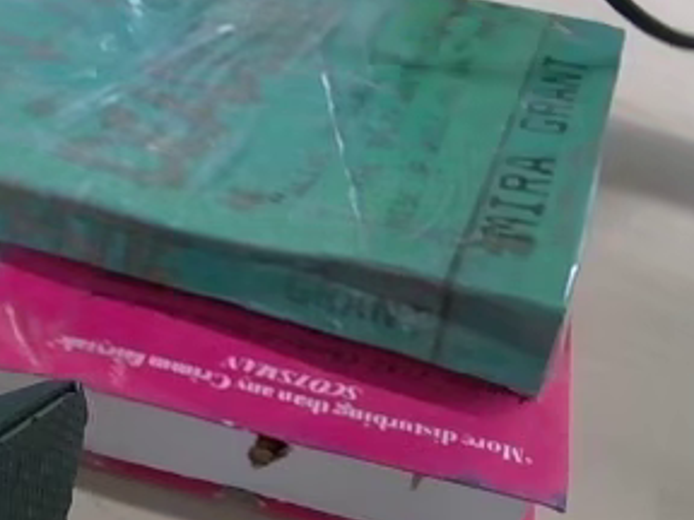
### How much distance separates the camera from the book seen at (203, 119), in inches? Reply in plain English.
Close to 10.1 inches.

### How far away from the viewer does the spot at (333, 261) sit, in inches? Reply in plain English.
The spot at (333, 261) sits about 8.5 inches away.

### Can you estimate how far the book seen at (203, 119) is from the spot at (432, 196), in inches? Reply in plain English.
Somewhere around 2.6 inches.

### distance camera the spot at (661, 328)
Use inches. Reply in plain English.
Approximately 11.5 inches.

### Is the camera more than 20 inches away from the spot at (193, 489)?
no

